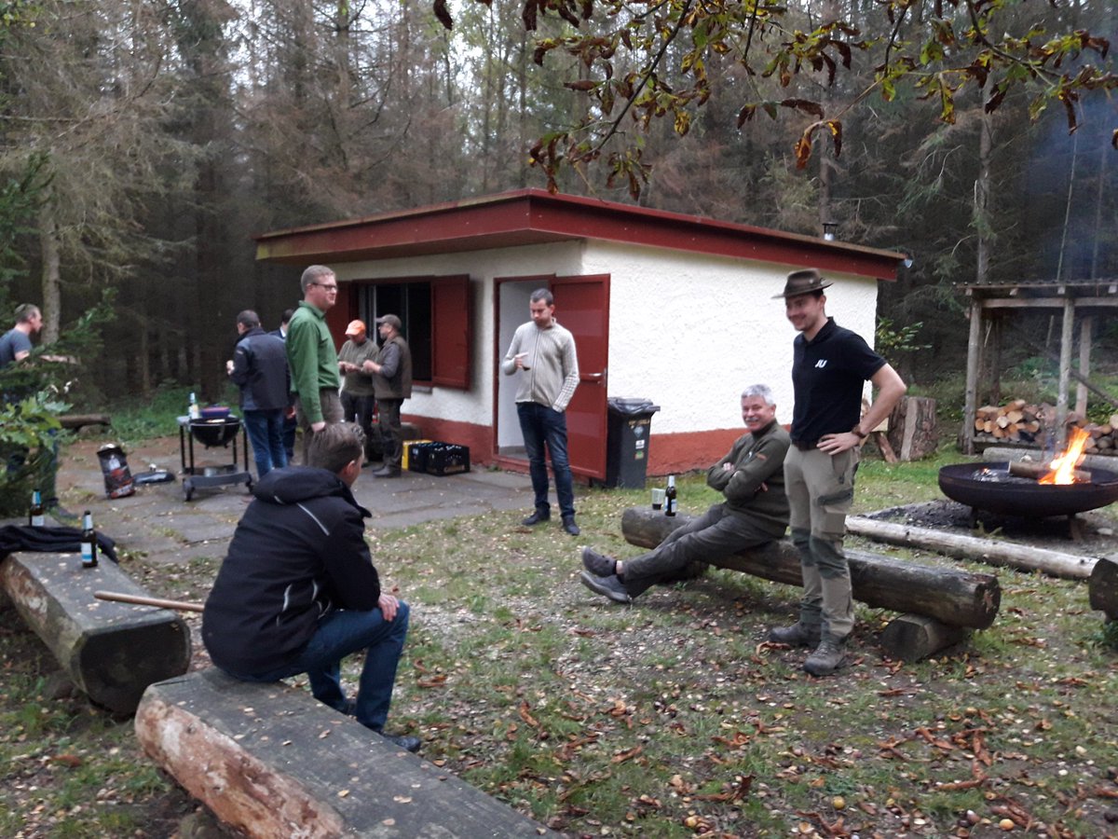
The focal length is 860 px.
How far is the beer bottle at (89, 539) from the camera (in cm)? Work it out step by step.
Opposite edges: (87, 510), (89, 567)
True span ≈ 30.0 cm
Span in the image = √((89 - 87)² + (567 - 510)²) = 57 px
Depth = focal length × true span / span in the image = 860 × 30.0 / 57 = 452.6 cm
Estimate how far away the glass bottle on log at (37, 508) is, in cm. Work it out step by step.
Opposite edges: (37, 489), (36, 526)
True span ≈ 22.0 cm
Span in the image = √((37 - 36)² + (526 - 489)²) = 37 px
Depth = focal length × true span / span in the image = 860 × 22.0 / 37 = 511.4 cm
